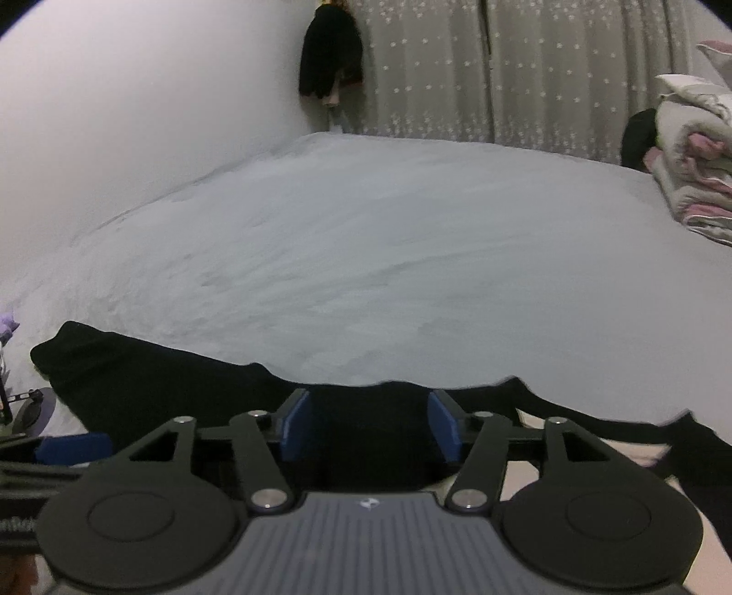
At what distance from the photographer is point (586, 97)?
146.9 centimetres

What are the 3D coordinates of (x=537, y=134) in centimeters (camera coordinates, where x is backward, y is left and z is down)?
(-178.8, -111.0, -118.5)

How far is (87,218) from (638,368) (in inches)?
83.41

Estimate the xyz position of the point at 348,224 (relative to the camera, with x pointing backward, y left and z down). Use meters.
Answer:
(-0.513, 0.029, -0.143)

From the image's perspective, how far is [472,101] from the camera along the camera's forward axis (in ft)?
6.25

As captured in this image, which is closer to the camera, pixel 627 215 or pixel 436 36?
pixel 627 215

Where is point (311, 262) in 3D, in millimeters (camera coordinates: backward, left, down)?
(-419, 69, -68)

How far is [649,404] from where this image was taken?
189mm

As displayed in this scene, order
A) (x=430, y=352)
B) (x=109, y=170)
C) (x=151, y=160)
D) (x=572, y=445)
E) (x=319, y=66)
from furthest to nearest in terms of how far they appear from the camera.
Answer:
(x=319, y=66)
(x=151, y=160)
(x=109, y=170)
(x=430, y=352)
(x=572, y=445)

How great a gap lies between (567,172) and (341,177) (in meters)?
0.62

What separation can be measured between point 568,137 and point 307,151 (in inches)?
65.87

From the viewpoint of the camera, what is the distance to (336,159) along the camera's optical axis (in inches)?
38.73

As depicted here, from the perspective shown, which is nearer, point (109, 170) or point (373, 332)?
point (373, 332)

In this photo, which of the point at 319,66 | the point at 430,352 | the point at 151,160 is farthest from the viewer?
the point at 319,66

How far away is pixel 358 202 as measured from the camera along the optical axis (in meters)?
0.60

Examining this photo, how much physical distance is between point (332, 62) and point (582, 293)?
253.0 cm

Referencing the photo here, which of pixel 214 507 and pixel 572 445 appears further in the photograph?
pixel 572 445

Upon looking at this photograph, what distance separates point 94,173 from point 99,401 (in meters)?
1.78

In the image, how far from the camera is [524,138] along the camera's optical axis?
1.85 m

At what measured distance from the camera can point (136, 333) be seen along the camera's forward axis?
1.087 ft

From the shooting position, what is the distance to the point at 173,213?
0.74 metres

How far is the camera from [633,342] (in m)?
0.24

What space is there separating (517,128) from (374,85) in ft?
3.68
